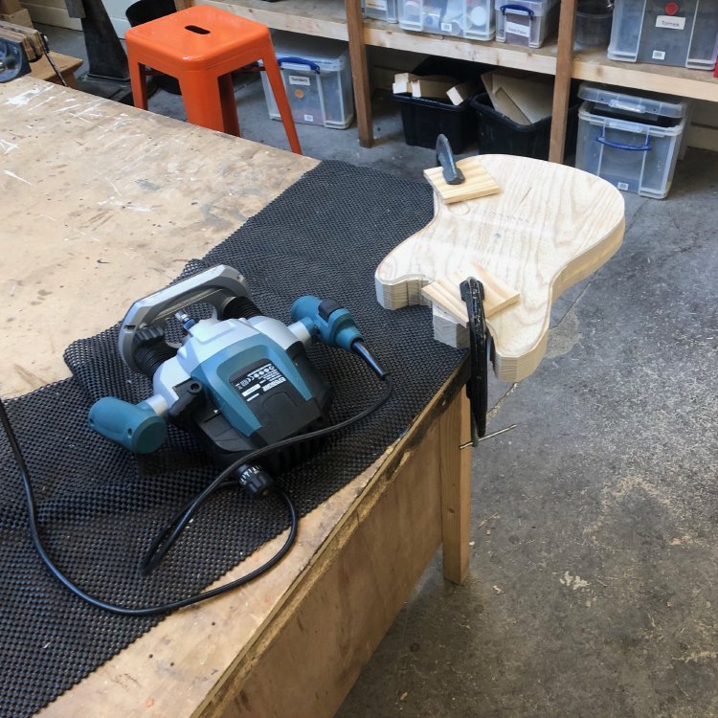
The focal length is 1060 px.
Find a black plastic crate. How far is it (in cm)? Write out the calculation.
Location: (517, 133)
Edge pixels: (478, 125), (575, 139)
Apparent size = √((575 − 478)² + (139 − 125)²) = 98 px
Real size ≈ 38.6 cm
Distance from the camera = focal length × real size ÷ apparent size = 1060 × 38.6 ÷ 98 = 417.5 cm
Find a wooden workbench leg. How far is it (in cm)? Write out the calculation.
Location: (455, 488)
Edge pixels: (455, 582), (459, 392)
Apparent size = √((459 − 455)² + (582 − 392)²) = 190 px
Real size ≈ 48.5 cm
Distance from the camera = focal length × real size ÷ apparent size = 1060 × 48.5 ÷ 190 = 270.6 cm
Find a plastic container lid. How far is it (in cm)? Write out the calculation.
Location: (634, 101)
Edge pixels: (578, 92), (687, 111)
Apparent size = √((687 − 578)² + (111 − 92)²) = 111 px
Real size ≈ 40.2 cm
Distance from the camera = focal length × real size ÷ apparent size = 1060 × 40.2 ÷ 111 = 383.9 cm
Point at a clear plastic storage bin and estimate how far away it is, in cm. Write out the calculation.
Location: (630, 139)
Edge pixels: (580, 107), (675, 167)
Apparent size = √((675 − 580)² + (167 − 107)²) = 112 px
Real size ≈ 41.7 cm
Distance from the camera = focal length × real size ÷ apparent size = 1060 × 41.7 ÷ 112 = 394.7 cm
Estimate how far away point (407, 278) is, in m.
2.316
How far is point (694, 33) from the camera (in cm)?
365.4
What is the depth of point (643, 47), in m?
3.755
